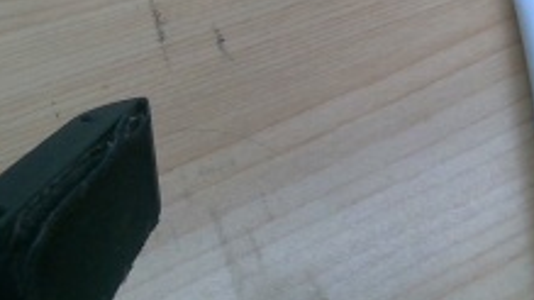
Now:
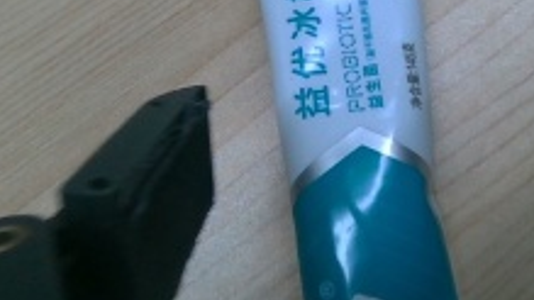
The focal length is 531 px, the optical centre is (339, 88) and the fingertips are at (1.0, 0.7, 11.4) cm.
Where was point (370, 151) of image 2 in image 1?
out of view
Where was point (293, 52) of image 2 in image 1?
out of view
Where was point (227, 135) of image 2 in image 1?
[474, 90]
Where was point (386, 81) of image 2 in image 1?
out of view
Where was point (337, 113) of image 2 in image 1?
out of view
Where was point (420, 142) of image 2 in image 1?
out of view
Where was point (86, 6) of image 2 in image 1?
out of view
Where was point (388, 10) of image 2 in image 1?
out of view
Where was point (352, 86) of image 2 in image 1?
out of view
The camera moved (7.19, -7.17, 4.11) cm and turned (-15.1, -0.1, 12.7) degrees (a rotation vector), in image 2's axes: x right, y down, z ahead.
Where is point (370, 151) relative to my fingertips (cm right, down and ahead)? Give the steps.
Same point in image 1: out of view, so can't triangulate
Depth ~ 11.7 cm
Right of the camera = (x - centre x) * depth / focal length = (370 - 339) * 11.7 / 531 = 0.7 cm
Down from the camera = (y - centre y) * depth / focal length = (151 - 88) * 11.7 / 531 = 1.4 cm
From the fingertips = (right, down, depth) - fingertips = (0.7, 1.4, 11.7) - (1.0, 0.7, 11.4) = (-0.3, 0.7, 0.3) cm
Between the fingers? yes
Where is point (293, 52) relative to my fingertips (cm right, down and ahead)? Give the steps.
Same point in image 1: out of view, so can't triangulate
Depth ~ 12.7 cm
Right of the camera = (x - centre x) * depth / focal length = (293 - 339) * 12.7 / 531 = -1.1 cm
Down from the camera = (y - centre y) * depth / focal length = (52 - 88) * 12.7 / 531 = -0.9 cm
From the fingertips = (right, down, depth) - fingertips = (-1.1, -0.9, 12.7) - (1.0, 0.7, 11.4) = (-2.1, -1.6, 1.3) cm
Between the fingers? no
